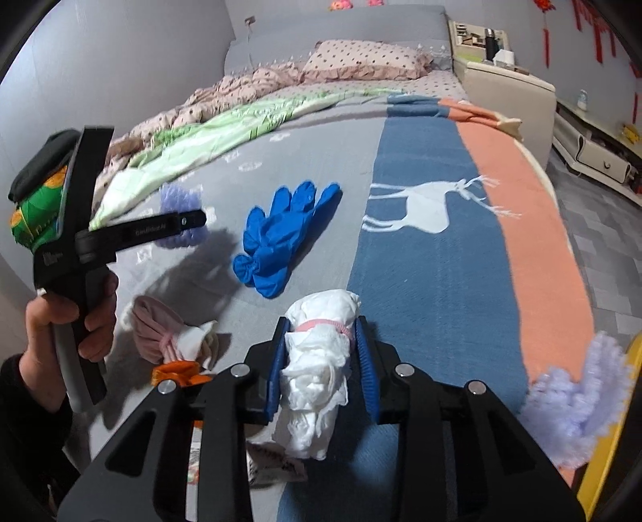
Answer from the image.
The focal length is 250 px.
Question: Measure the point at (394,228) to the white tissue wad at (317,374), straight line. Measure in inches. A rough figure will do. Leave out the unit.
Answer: 6

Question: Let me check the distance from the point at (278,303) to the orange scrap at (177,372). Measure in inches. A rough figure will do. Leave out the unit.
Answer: 4

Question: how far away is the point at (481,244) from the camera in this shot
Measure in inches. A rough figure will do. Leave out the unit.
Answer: 7

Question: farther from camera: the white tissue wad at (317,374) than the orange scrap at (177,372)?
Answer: no

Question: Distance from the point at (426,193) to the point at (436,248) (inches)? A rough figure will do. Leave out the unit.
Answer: 3

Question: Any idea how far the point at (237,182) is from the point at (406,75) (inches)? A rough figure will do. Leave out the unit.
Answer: 48

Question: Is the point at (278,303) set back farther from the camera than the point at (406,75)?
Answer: no

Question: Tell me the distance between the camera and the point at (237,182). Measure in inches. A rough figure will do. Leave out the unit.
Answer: 14

